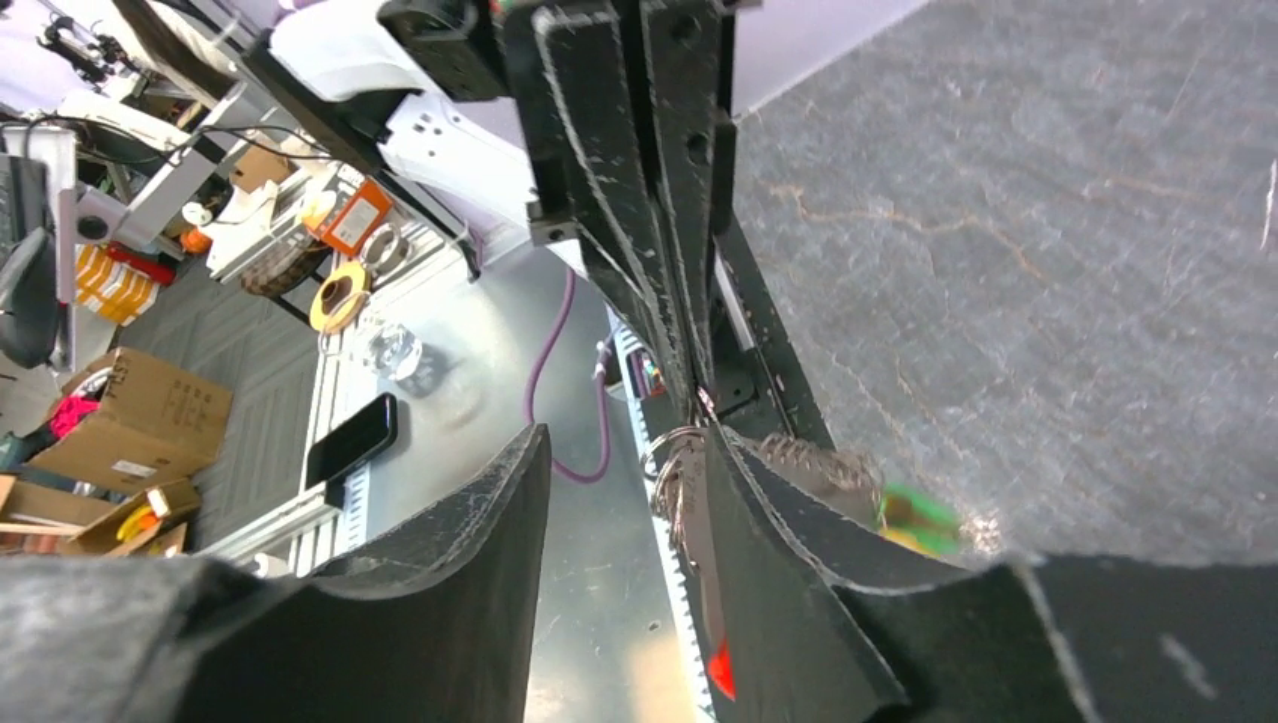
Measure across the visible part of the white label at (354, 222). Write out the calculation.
True span ≈ 7.5 cm
Opposite edges: (340, 241), (370, 203)
Span in pixels = √((370 - 340)² + (241 - 203)²) = 48 px
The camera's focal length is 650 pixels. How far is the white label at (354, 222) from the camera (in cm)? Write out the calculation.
Depth = focal length · true span / span in pixels = 650 · 7.5 / 48 = 101.6 cm
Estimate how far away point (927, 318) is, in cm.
49.4
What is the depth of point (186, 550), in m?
2.41
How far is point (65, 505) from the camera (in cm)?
249.7
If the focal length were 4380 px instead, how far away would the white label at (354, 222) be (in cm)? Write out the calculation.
Depth = focal length · true span / span in pixels = 4380 · 7.5 / 48 = 684.4 cm
